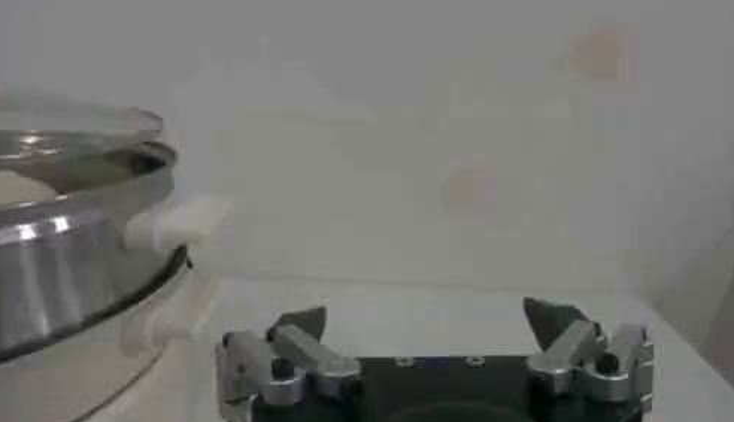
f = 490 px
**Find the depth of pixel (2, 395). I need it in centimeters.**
24.2cm

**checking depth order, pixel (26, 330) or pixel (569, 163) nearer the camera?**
pixel (26, 330)

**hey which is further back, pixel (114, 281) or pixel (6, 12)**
pixel (6, 12)

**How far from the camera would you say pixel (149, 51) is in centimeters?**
60.4cm

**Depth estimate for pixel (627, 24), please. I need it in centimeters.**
53.9cm

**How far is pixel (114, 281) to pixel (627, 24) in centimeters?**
57.4cm

